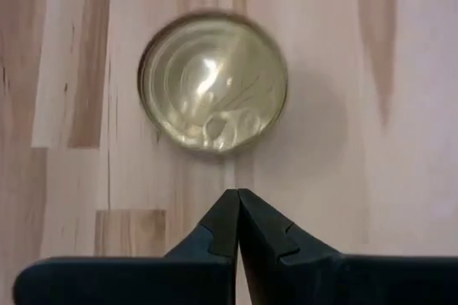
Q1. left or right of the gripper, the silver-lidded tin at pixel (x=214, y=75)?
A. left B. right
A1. A

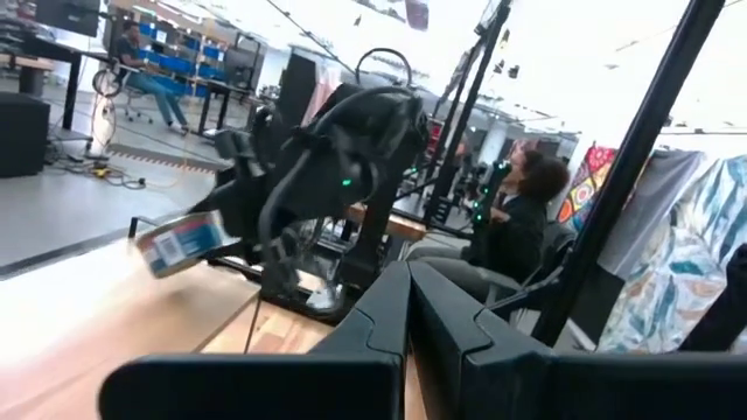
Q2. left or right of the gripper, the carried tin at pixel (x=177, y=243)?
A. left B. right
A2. A

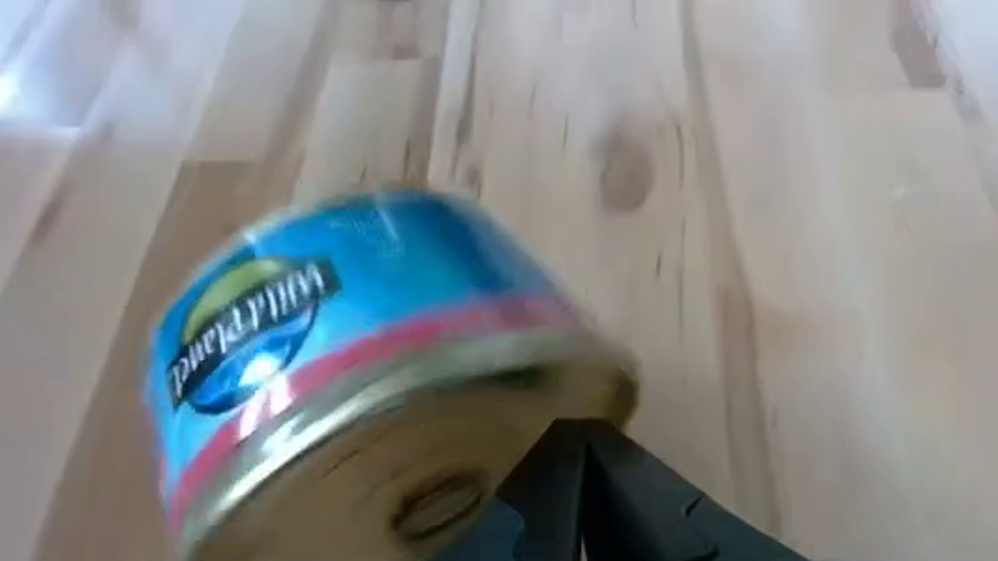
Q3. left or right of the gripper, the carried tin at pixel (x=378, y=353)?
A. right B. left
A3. B

